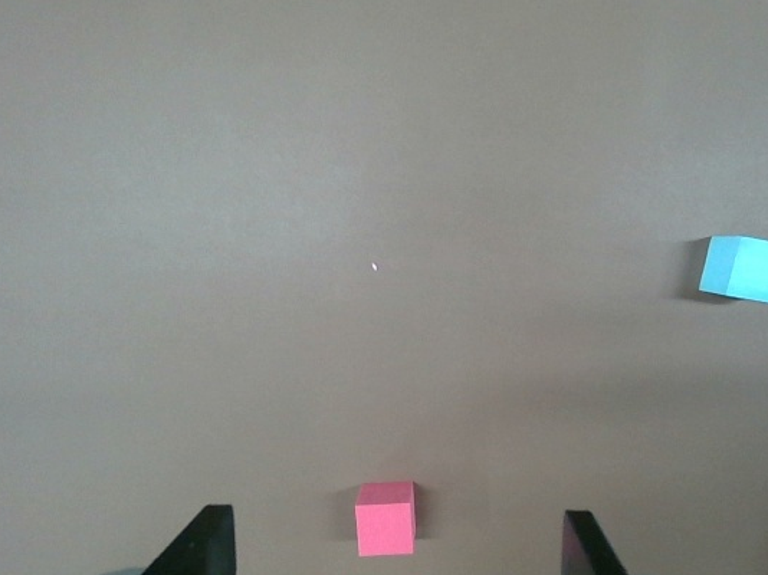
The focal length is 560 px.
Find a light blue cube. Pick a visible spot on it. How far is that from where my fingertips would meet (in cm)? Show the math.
Where the fingertips would meet: pixel (399, 538), depth: about 16.4 cm
Light blue cube: pixel (748, 268), depth: about 56.1 cm
Ahead = object depth - fingertip depth = 56.1 - 16.4 = 39.7 cm
Right of the fingertips: about 32.8 cm
Down from the fingertips: about -12.3 cm
Distance = sqrt(ahead^2 + right^2 + down^2) = sqrt(39.7^2 + 32.8^2 + (-12.3)^2) = 52.9 cm
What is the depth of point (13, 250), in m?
0.614
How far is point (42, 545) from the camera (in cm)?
66.6
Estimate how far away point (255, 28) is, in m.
0.581
